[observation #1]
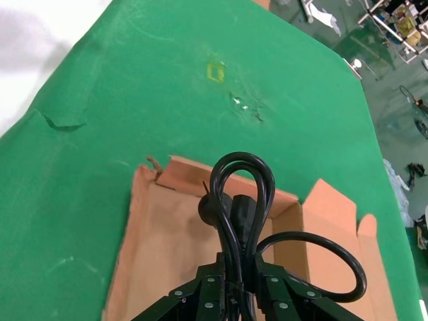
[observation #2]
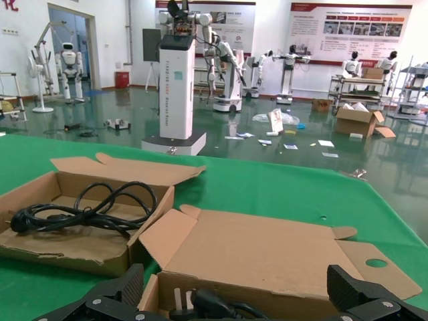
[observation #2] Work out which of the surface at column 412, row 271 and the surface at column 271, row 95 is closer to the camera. The surface at column 412, row 271.
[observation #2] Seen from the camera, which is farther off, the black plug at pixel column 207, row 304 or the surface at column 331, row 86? The surface at column 331, row 86.
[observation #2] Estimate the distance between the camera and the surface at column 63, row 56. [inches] 207.8 in.
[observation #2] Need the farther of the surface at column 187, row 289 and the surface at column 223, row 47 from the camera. The surface at column 223, row 47.
